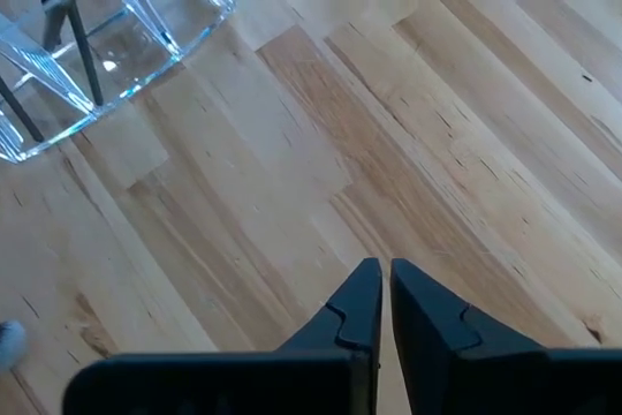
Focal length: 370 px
the thin white-tipped brush at [4, 336] horizontal offset from tool tip = 0.204 meters to the left.
Up/down (gripper camera) from the gripper axis to the thin white-tipped brush at [4, 336] = Down.
forward reach from fingertips to the thin white-tipped brush at [4, 336] = 0.070 meters.
